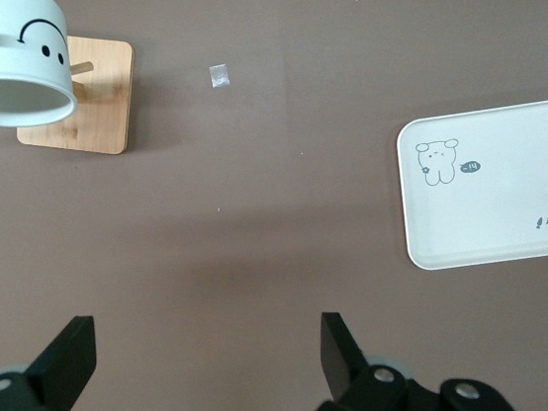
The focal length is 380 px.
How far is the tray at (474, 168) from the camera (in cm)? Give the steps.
Actual span ≈ 21.7 cm
Opposite edges: (471, 113), (486, 262)
Span in the image = √((486 − 471)² + (262 − 113)²) = 150 px
Distance from the camera = focal length × actual span ÷ span in the image = 380 × 21.7 ÷ 150 = 55.0 cm
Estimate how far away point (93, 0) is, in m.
0.538
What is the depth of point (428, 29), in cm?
52.3
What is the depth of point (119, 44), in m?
0.532
